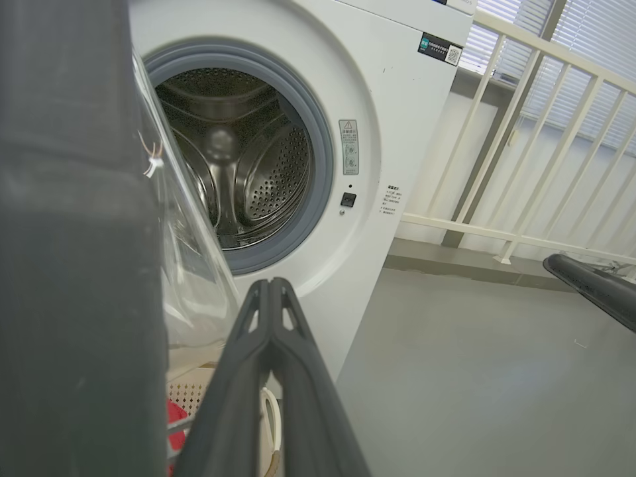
Estimate the distance between the camera and pixel (313, 102).
[a] 22.5 cm
[b] 43.0 cm
[c] 11.7 cm
[b] 43.0 cm

Estimate the distance between the camera and pixel (583, 401).
[a] 42.5 cm
[b] 93.3 cm
[b] 93.3 cm

Estimate the distance between the camera and the white railing located at (518, 166).
[a] 46.6 cm
[b] 95.0 cm
[c] 135.8 cm
[d] 66.5 cm
[c] 135.8 cm

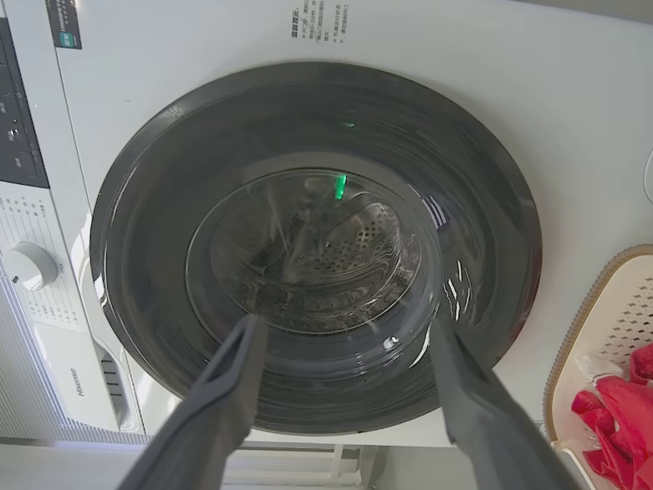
Estimate the distance between the camera and the door located at (151, 211).
[a] 77.9 cm
[b] 38.1 cm
[c] 9.1 cm
[d] 18.7 cm
[b] 38.1 cm

Estimate the distance between the camera and pixel (323, 120).
[a] 7.2 cm
[b] 33.4 cm
[c] 15.6 cm
[b] 33.4 cm

Estimate the distance between the camera and pixel (148, 103).
[a] 36.5 cm
[b] 51.2 cm
[a] 36.5 cm

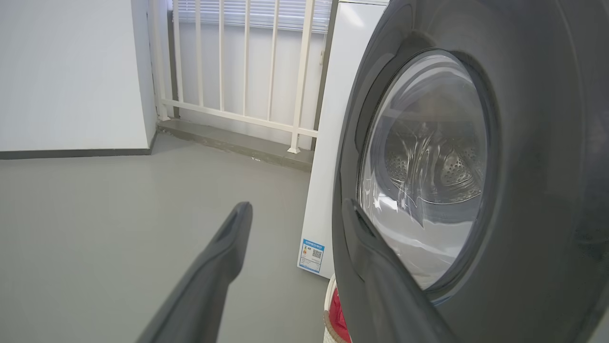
Estimate the distance between the camera and the white railing located at (246, 71).
[a] 59.8 cm
[b] 127.0 cm
[b] 127.0 cm

Estimate the distance between the camera and pixel (321, 220).
[a] 276.6 cm
[b] 60.7 cm
[c] 590.5 cm
[d] 129.5 cm
[b] 60.7 cm

Estimate the distance between the camera and pixel (61, 285).
[a] 56.3 cm
[b] 116.0 cm
[a] 56.3 cm

